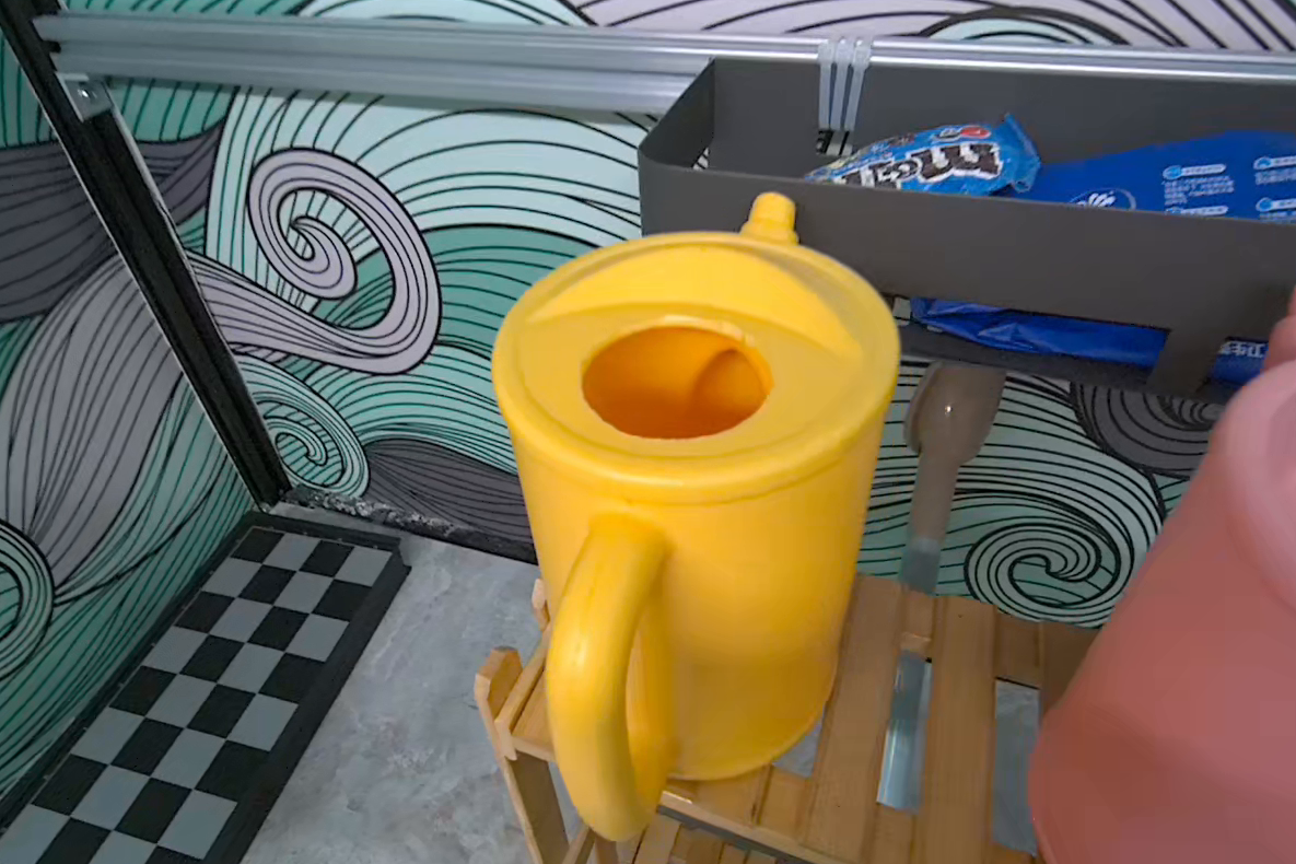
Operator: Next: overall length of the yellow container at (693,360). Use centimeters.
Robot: It's 14.5 centimetres long.
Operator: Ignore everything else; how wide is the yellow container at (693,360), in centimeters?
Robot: 8.0 centimetres wide.
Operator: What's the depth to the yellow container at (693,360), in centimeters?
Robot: 18.9 centimetres or so.
